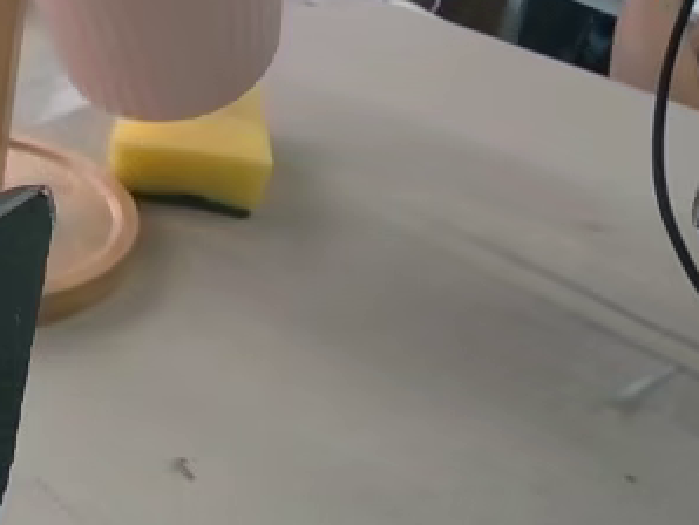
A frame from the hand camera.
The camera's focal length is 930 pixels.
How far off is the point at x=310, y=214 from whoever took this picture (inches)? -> 16.0
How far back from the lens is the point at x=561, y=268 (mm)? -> 419
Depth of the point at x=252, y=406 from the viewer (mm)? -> 287
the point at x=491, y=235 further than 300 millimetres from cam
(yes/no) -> yes
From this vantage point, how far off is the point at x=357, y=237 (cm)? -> 40.0
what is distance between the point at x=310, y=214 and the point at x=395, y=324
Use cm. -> 7.9
